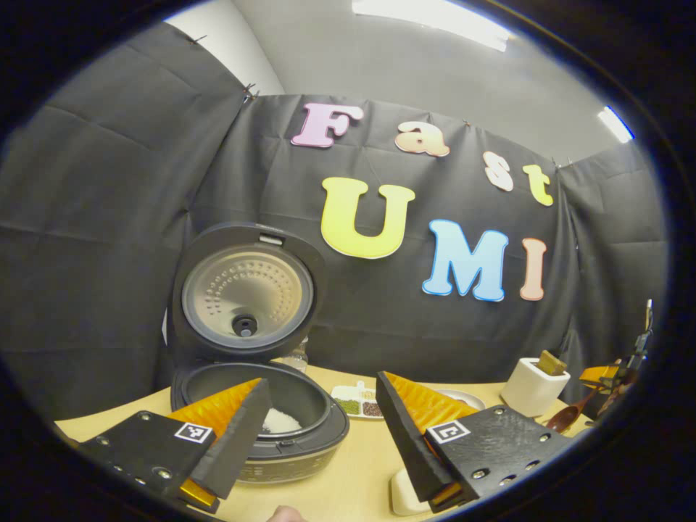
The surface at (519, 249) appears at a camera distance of 0.892 m.
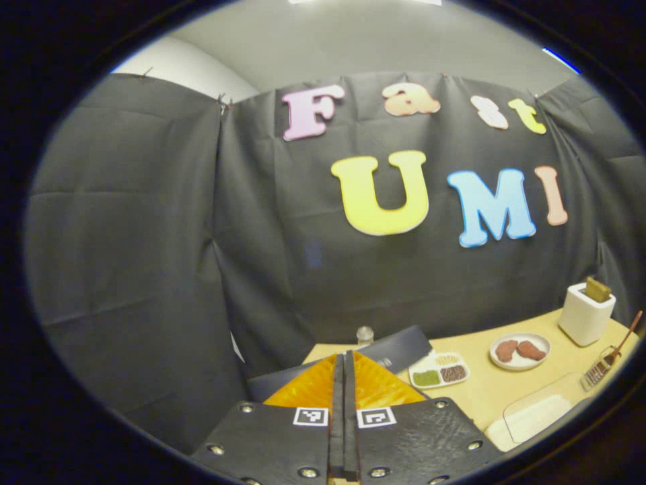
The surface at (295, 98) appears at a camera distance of 0.882 m.
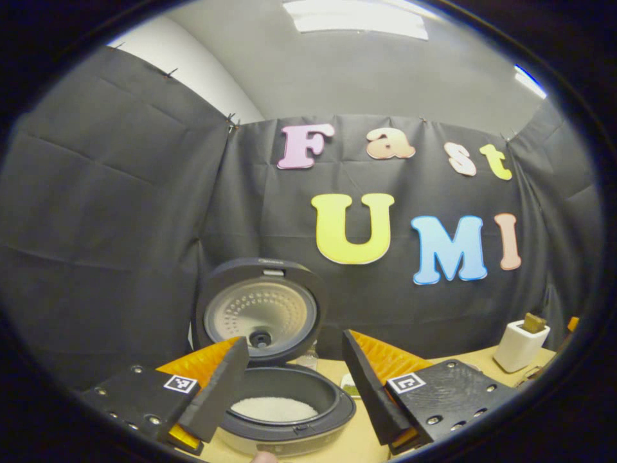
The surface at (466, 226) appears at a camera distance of 0.744 m.
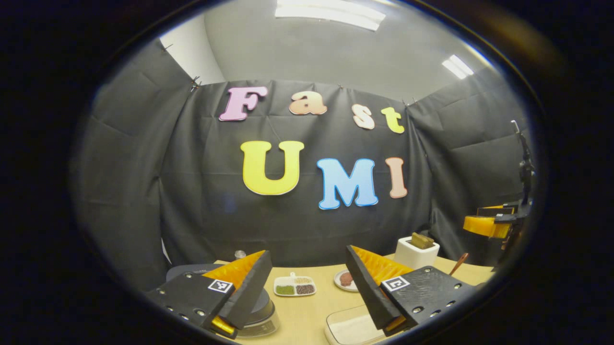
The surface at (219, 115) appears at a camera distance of 0.893 m.
